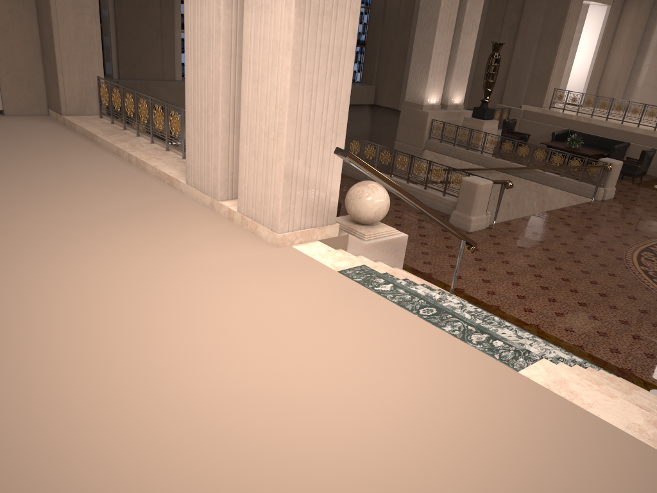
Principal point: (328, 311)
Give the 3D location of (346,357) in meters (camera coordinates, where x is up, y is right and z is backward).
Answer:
(-0.30, 0.12, -3.63)

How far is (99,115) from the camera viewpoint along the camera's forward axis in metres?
9.00

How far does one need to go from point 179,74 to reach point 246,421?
16.9 m

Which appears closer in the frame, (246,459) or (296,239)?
(246,459)

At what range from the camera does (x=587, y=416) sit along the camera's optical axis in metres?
3.33

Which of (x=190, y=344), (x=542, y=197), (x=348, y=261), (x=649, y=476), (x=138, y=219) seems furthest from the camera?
(x=542, y=197)

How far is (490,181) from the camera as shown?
9.19 m

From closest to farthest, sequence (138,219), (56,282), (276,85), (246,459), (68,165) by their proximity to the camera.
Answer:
(246,459)
(56,282)
(276,85)
(138,219)
(68,165)

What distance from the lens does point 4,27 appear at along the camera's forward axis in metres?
8.48

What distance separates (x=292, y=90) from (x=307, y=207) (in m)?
1.06

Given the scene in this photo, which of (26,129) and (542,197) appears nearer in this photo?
(26,129)

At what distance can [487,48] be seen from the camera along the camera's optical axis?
18.6 meters

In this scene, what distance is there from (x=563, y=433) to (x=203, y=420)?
198cm

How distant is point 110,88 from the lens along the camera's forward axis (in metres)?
8.47

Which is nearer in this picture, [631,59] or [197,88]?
[197,88]

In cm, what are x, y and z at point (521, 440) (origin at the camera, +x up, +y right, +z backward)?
(-70, 105, -307)

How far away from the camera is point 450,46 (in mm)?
14872

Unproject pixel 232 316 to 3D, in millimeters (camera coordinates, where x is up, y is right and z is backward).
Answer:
(-33, -672, -3959)

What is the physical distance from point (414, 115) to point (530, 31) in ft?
17.6

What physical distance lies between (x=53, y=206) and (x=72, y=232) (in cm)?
77

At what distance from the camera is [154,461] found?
2641 millimetres

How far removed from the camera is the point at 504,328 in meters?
4.80

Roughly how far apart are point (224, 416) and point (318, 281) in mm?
1887
